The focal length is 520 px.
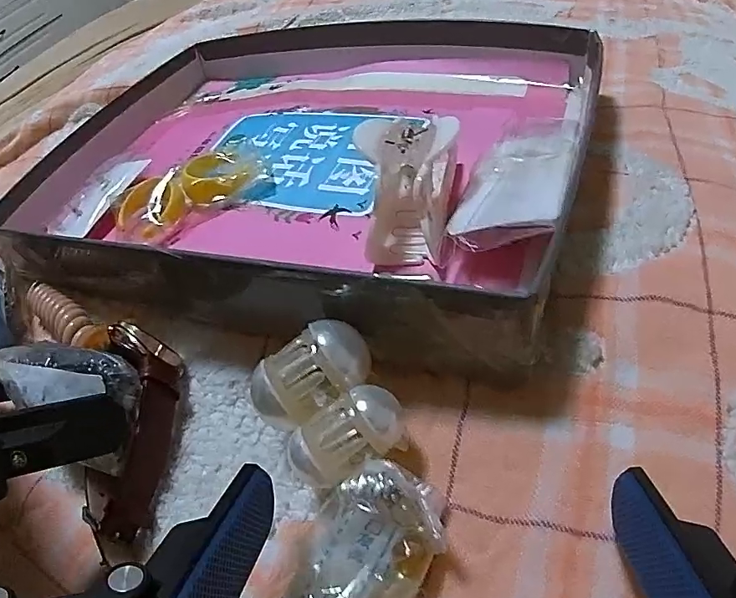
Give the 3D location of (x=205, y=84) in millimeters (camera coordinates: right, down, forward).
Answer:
(-137, -174, 380)

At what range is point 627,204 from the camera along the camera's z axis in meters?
0.187

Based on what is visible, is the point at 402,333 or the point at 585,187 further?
the point at 585,187

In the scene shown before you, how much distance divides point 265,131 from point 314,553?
0.770 feet

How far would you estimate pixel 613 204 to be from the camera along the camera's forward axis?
0.621 ft

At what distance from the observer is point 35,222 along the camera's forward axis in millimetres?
271

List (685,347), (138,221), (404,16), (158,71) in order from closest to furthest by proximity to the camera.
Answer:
(685,347) < (138,221) < (158,71) < (404,16)

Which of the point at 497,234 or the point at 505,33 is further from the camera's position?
the point at 505,33

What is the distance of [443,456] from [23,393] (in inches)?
5.70

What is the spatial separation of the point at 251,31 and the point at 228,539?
0.521 meters

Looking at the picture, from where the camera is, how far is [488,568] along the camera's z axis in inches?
4.47

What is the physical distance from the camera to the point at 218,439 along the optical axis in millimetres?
162

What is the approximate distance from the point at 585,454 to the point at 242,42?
1.203ft

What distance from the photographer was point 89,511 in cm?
14.3

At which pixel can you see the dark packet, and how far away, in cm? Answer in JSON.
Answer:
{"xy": [47, 377], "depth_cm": 14.8}

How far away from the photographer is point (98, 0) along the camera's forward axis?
6.792ft

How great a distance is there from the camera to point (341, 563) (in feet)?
0.365

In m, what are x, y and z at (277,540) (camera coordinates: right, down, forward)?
(-0.028, 0.069, 0.135)
